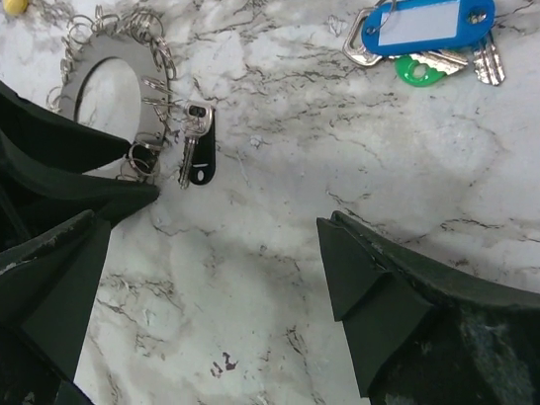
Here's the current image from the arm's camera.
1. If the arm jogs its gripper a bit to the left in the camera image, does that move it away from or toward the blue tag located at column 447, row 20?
away from
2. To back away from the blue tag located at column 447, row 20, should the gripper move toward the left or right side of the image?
left
